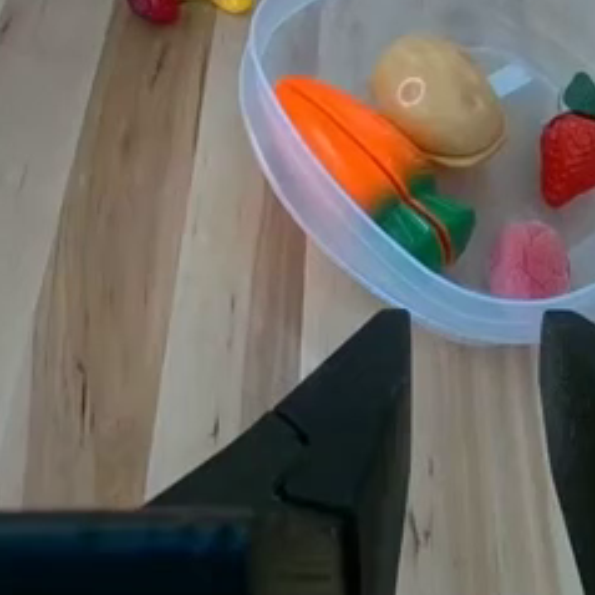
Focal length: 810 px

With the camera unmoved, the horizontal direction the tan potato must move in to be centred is left.
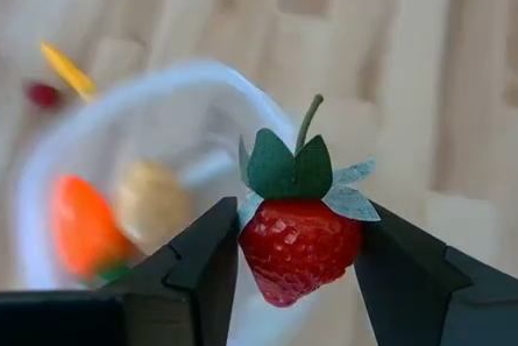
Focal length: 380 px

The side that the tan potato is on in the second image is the left.
